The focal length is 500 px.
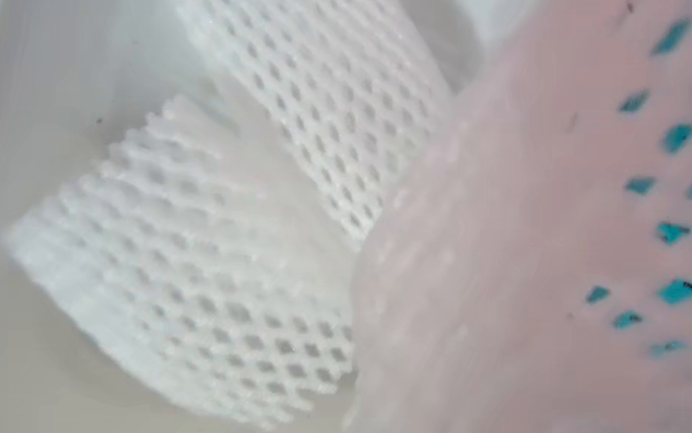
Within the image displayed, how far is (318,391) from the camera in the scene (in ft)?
0.612

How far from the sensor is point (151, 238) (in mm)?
164

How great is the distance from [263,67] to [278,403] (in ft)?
0.345

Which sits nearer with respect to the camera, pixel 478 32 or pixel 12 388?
pixel 12 388

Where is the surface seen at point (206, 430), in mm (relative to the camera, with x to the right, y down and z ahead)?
(-41, 63, 184)

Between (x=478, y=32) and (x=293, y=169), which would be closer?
(x=293, y=169)

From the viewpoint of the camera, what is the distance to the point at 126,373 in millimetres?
194

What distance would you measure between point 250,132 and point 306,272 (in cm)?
4.6

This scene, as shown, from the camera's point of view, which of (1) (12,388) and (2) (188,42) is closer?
(1) (12,388)

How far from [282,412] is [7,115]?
114 millimetres

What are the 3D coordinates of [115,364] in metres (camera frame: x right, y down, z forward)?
(-0.072, 0.044, 0.195)

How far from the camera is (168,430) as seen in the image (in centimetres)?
18.3

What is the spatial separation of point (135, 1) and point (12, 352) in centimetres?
11.0

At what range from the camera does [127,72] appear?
0.202m

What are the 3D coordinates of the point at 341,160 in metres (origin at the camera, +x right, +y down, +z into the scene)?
(0.000, -0.019, 0.178)

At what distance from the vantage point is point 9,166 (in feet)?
0.532

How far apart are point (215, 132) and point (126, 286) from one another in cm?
4.8

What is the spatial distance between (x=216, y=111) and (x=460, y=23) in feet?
0.359

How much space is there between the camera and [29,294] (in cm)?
18.3

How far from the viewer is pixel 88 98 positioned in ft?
0.632

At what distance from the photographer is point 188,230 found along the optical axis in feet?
0.540
